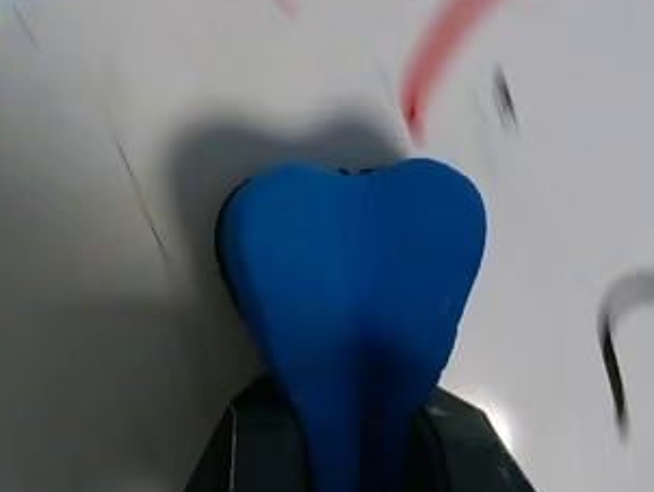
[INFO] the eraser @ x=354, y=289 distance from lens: 11.2 centimeters
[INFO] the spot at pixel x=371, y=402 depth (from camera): 11.1 centimeters
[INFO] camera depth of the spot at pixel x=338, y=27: 13.1 centimeters
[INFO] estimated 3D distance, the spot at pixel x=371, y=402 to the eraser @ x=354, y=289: 1.5 centimeters
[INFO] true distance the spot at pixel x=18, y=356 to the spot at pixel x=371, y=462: 5.2 centimeters
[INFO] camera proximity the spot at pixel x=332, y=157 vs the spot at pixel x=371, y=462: The spot at pixel x=371, y=462
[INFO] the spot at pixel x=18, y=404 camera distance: 11.9 centimeters
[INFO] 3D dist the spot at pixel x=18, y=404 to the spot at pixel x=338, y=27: 7.2 centimeters
